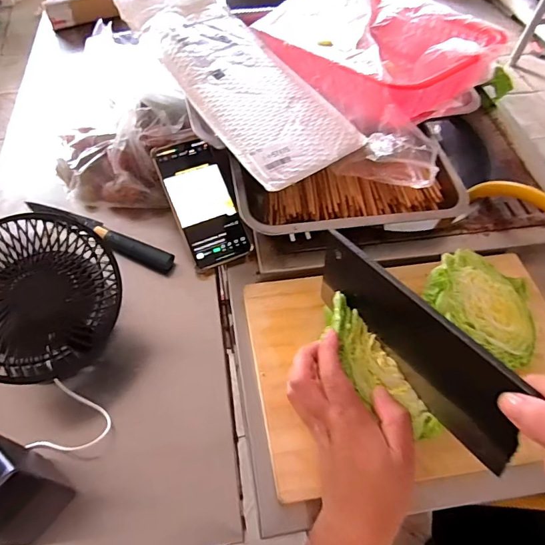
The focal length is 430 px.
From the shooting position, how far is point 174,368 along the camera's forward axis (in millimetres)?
469

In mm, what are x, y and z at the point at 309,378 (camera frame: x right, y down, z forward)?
(30, 87, 369)

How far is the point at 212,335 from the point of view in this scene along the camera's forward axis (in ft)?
1.60

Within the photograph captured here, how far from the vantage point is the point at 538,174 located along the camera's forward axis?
0.71 metres

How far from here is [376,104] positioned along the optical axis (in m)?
0.49

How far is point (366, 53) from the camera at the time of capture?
1.668ft

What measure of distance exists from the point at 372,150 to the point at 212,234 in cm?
21.3

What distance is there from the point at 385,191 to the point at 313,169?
13.2 centimetres

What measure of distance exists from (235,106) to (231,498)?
1.362ft

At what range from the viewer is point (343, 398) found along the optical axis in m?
0.35

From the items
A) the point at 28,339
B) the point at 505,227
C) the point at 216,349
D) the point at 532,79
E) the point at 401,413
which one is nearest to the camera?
the point at 401,413

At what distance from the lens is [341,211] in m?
0.54

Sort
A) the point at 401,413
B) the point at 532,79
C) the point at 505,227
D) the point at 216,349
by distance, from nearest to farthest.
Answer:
1. the point at 401,413
2. the point at 216,349
3. the point at 505,227
4. the point at 532,79

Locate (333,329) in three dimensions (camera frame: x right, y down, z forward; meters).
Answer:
(0.053, 0.049, 0.390)

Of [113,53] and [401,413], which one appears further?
[113,53]

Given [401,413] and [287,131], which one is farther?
[287,131]

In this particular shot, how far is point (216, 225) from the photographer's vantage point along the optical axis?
1.757 ft

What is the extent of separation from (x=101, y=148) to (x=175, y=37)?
0.18 metres

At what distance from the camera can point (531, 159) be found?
27.95 inches

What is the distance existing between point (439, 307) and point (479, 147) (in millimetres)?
358

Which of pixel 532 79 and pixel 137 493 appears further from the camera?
pixel 532 79

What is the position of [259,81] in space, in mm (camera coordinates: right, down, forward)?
(-16, -242, 529)

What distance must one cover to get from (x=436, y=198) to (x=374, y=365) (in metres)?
0.27
